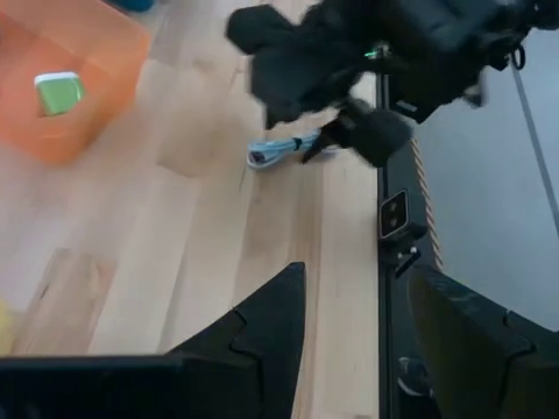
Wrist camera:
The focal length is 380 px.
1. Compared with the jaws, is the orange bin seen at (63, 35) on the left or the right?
Left.
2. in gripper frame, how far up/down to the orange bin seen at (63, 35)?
Up 0.093 metres.
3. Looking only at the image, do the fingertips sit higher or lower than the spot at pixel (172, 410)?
Higher.
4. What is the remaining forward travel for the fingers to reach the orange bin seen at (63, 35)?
0.286 metres.
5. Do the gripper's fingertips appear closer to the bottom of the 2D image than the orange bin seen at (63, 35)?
Yes.
